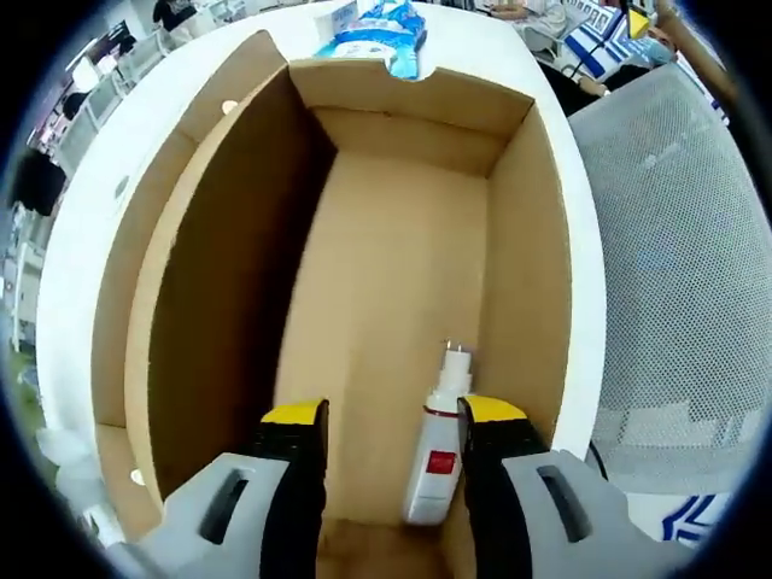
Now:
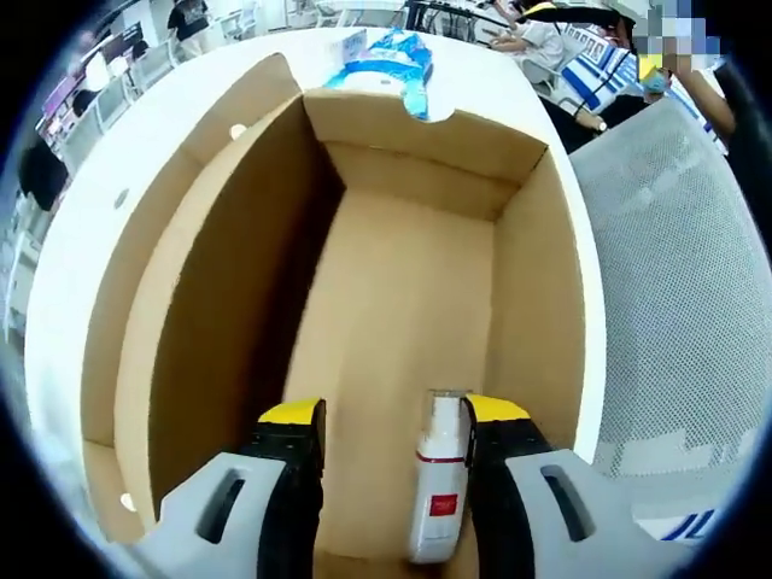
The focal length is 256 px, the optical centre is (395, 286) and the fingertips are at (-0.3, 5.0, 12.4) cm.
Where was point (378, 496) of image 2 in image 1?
[377, 457]
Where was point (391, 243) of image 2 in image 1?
[384, 202]
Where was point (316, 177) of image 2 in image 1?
[307, 142]
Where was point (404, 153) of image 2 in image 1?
[392, 114]
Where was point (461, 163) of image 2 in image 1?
[448, 119]
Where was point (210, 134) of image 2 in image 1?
[203, 113]
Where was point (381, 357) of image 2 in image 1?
[379, 315]
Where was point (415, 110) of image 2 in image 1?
[405, 74]
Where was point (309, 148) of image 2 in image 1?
[298, 116]
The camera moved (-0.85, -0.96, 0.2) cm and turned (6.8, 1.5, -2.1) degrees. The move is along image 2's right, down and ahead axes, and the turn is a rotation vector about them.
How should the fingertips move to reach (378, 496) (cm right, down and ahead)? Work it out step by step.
Same point in image 1: (377, 457)
Lens distortion: too large to triangulate
Depth by eye ≈ 12.2 cm
Right of the camera ≈ -1.0 cm
Down from the camera ≈ 13.5 cm
From the fingertips = (right, down, depth) - fingertips = (-1.0, 13.5, 12.2) - (-0.3, 5.0, 12.4) = (-0.7, 8.5, -0.2) cm
Would closing now pinch that exact spot? no
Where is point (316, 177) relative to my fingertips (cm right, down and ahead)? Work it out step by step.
Same point in image 1: (307, 142)
Lens distortion: too large to triangulate
Depth by eye ≈ 16.3 cm
Right of the camera ≈ -5.6 cm
Down from the camera ≈ -7.7 cm
From the fingertips = (right, down, depth) - fingertips = (-5.6, -7.7, 16.3) - (-0.3, 5.0, 12.4) = (-5.3, -12.7, 3.9) cm
Would closing now pinch that exact spot? no
